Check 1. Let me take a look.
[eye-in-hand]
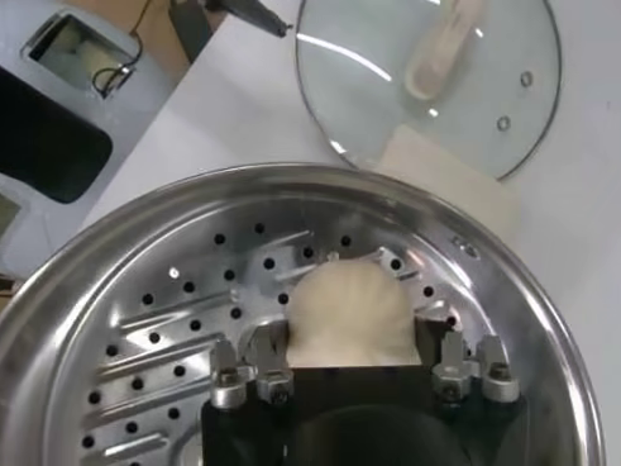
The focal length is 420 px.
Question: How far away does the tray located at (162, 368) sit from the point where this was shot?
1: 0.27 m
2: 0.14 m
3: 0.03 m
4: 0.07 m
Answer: 1

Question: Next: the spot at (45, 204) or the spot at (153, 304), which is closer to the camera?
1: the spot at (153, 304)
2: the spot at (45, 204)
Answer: 1

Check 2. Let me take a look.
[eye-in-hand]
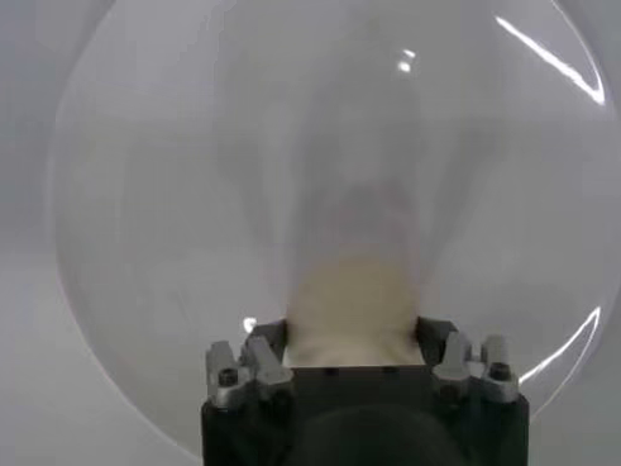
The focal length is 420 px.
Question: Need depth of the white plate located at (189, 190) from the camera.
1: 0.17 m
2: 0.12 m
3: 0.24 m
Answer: 3

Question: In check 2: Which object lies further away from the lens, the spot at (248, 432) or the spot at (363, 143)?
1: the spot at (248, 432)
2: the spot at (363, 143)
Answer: 2

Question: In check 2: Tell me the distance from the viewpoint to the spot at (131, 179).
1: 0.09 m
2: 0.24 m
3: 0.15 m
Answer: 2

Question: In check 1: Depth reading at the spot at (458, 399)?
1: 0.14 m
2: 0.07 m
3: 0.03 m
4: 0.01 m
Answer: 1

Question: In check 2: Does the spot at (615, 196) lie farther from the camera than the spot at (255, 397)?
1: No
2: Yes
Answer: 2

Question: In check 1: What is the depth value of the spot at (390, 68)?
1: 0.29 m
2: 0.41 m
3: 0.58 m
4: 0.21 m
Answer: 2

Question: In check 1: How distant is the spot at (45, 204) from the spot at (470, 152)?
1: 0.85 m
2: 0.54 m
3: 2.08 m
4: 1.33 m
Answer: 1

